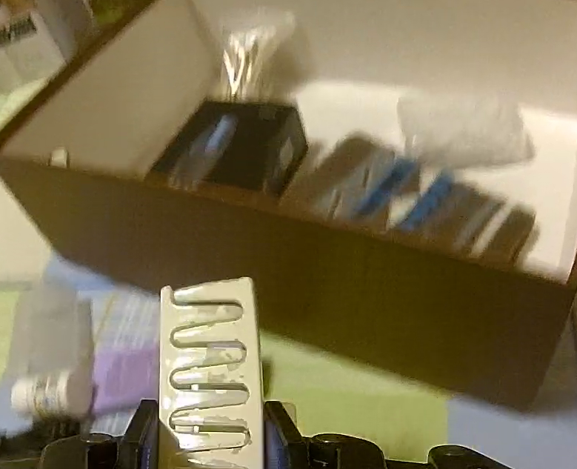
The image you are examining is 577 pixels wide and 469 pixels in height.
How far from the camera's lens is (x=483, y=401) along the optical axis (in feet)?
0.855

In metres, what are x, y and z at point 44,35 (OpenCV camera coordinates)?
(-0.280, -0.244, 0.586)

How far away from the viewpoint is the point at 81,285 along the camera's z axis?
38.6cm

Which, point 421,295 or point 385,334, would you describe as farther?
point 385,334

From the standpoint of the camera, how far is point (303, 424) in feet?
0.920

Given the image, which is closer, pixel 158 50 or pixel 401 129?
pixel 401 129

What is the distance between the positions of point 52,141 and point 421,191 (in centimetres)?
25.4

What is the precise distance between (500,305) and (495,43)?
0.247 meters

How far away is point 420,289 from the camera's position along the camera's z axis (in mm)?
213

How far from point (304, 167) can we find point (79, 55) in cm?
18.6

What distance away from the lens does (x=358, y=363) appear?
11.48 inches

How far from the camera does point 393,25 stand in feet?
1.310

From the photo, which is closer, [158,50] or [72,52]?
[158,50]

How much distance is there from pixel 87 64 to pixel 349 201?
0.217 m

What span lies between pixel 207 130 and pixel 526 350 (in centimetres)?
26.6

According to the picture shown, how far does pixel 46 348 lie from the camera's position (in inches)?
13.11

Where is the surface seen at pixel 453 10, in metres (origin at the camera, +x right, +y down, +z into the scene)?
(0.121, -0.160, 0.364)

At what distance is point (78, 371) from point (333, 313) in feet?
0.530

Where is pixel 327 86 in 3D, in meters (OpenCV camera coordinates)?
(0.035, -0.128, 0.470)

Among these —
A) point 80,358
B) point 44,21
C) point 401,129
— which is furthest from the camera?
point 44,21

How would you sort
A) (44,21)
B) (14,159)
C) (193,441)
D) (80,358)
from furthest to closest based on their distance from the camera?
(44,21), (80,358), (14,159), (193,441)

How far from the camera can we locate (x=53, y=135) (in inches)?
14.47

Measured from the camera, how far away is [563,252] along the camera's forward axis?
308mm
